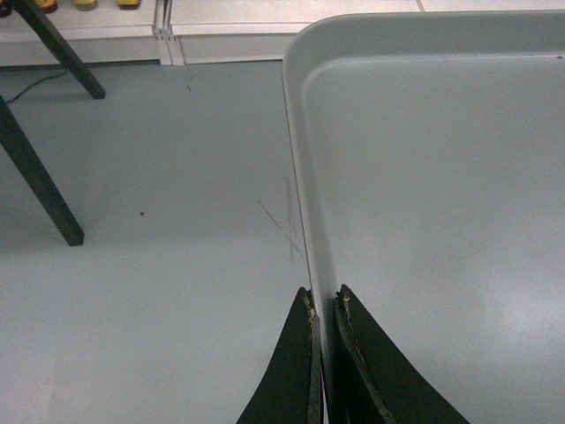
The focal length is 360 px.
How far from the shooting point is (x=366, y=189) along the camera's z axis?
128mm

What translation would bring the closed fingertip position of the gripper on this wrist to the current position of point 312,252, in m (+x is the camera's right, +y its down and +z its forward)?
(-0.001, -0.012, 0.011)

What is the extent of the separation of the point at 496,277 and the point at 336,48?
0.111 meters

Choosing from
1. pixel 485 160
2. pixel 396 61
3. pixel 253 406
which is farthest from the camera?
pixel 396 61

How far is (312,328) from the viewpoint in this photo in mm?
81

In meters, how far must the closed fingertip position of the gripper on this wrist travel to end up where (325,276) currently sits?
0.007

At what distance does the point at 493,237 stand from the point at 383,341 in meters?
0.068

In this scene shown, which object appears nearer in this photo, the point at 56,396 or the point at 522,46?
the point at 522,46

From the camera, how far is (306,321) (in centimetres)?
8.0

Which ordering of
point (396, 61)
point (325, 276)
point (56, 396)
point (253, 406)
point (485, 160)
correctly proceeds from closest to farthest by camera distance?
point (253, 406)
point (325, 276)
point (485, 160)
point (396, 61)
point (56, 396)

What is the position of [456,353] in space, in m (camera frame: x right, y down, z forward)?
(0.047, 0.038, 0.098)

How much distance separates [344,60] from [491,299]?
0.112 meters

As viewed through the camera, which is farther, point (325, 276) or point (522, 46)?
point (522, 46)

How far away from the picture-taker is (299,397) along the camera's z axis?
0.063 meters

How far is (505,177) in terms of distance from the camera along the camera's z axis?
0.130 metres

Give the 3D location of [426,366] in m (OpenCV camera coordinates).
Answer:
(0.038, 0.040, 0.096)

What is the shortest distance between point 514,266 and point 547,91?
0.303ft

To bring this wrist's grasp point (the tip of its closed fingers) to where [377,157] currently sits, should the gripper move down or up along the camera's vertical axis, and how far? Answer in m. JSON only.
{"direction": "up", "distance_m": 0.046}

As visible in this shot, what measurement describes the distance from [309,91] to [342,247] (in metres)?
0.071

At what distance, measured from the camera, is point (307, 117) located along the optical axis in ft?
0.463

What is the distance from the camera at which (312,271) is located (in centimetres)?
10.3

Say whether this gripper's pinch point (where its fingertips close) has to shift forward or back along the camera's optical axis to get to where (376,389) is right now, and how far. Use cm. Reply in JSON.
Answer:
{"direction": "back", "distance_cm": 3.4}

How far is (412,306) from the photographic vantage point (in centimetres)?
10.6

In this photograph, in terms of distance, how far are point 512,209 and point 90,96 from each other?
1.408 meters

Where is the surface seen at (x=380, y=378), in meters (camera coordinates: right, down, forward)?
(0.017, 0.030, 0.066)

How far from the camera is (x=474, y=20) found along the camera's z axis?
0.508 ft

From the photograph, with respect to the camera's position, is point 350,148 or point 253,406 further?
point 350,148
